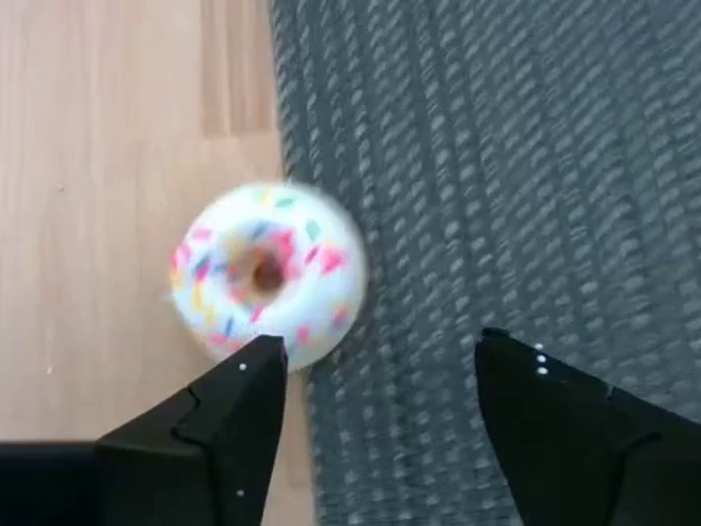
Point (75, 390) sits 0.126 metres from the camera.
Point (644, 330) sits 0.131 metres from the camera.
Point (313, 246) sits 0.114 metres from the camera.
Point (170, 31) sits 0.142 metres from the camera.
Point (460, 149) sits 0.137 metres from the camera.
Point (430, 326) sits 0.130 metres from the camera.
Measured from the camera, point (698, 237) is 0.135 metres away.
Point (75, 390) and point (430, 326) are 0.099 metres apart.
